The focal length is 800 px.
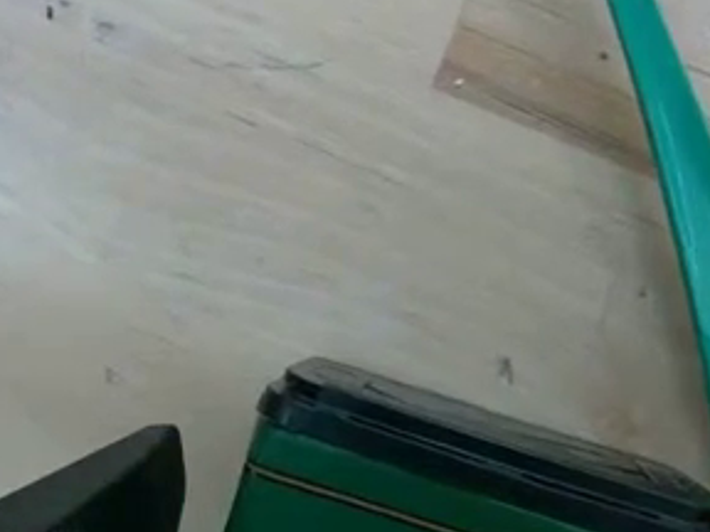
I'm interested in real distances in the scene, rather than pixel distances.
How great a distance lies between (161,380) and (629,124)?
0.261 ft

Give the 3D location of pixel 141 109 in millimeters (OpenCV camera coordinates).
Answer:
(-32, -23, 126)

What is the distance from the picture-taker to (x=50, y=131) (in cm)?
12.8

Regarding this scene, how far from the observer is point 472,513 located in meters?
0.086

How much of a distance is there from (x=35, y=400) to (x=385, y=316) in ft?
0.183

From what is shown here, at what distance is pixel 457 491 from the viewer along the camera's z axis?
8.6 cm

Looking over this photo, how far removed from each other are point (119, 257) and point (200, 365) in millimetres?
21

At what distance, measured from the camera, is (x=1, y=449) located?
127 mm

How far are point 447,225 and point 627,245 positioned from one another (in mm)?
27

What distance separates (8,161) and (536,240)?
81 millimetres

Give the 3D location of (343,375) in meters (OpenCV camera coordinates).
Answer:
(-0.001, 0.014, 0.104)

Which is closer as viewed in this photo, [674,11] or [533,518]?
[533,518]

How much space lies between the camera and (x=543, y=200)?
4.63 inches

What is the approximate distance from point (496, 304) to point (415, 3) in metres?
0.046

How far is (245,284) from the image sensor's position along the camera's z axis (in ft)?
0.403

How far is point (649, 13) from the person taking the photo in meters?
0.115

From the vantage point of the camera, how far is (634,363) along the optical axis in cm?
11.5

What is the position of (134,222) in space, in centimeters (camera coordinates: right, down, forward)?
(-3.3, -0.6, 12.5)

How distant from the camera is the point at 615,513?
0.273ft

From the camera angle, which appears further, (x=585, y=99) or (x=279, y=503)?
(x=585, y=99)
